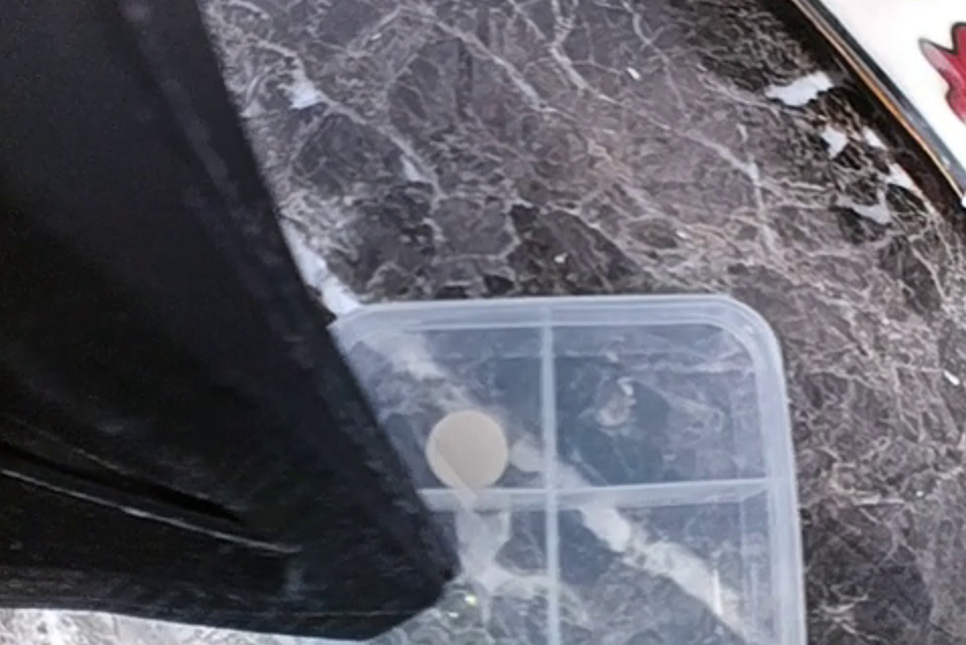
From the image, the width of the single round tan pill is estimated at 0.5 inches.
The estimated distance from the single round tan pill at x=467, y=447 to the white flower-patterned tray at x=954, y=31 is 5.6 inches.
